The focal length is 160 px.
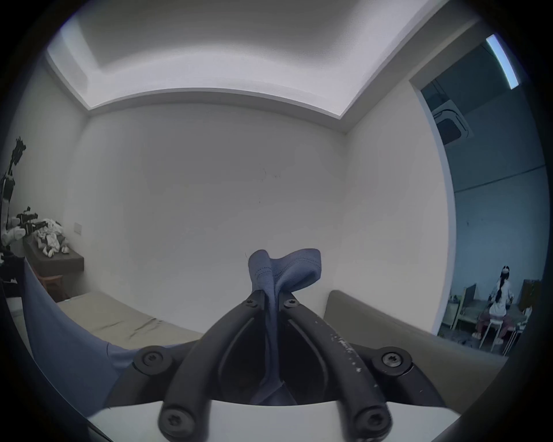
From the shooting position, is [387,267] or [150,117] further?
[150,117]

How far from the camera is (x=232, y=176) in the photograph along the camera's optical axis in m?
1.091

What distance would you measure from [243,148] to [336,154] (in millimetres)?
759

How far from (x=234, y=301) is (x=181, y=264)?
442mm

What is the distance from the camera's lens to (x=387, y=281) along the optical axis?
0.671 metres

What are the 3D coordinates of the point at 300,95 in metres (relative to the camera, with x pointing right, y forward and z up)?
(0.208, 1.137, 1.095)

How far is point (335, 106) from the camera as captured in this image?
1190 millimetres

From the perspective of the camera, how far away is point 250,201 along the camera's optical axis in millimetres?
1094

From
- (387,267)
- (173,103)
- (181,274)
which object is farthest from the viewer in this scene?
(173,103)

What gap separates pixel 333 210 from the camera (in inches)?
46.81

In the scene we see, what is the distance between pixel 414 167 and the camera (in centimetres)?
58.6

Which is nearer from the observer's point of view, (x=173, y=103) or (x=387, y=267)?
(x=387, y=267)

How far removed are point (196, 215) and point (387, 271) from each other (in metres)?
1.194

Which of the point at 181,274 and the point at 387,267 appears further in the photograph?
the point at 181,274

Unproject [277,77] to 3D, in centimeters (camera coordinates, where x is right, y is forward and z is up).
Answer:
(0.8, 104.3, 123.1)

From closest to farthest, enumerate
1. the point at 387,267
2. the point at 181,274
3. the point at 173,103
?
the point at 387,267 < the point at 181,274 < the point at 173,103

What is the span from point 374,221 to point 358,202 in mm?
235

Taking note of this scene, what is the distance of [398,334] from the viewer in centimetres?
43.1

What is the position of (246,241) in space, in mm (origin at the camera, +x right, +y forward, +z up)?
(-195, 1063, -134)

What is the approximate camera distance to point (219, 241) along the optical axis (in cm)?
103.3

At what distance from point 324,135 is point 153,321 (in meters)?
2.030

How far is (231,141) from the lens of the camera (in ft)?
3.662

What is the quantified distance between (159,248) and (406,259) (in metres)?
1.466
